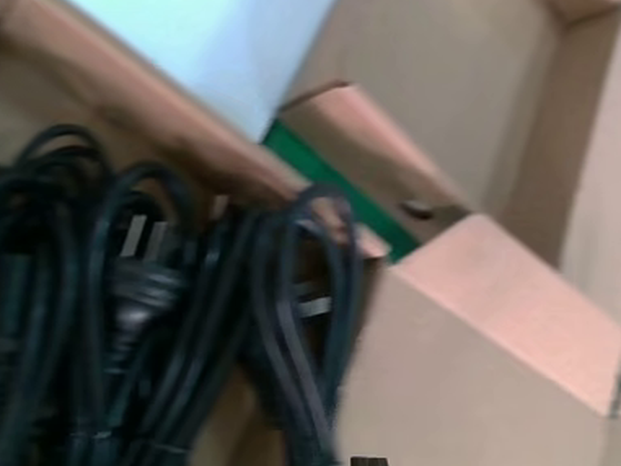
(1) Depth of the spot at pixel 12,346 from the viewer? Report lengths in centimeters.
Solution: roughly 21.1 centimeters
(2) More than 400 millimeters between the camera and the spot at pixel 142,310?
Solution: no
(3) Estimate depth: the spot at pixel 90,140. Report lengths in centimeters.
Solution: roughly 26.3 centimeters
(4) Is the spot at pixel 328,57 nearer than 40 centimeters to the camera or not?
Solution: yes
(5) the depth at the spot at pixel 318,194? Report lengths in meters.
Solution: roughly 0.267 meters
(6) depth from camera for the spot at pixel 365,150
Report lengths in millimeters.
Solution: roughly 318 millimeters
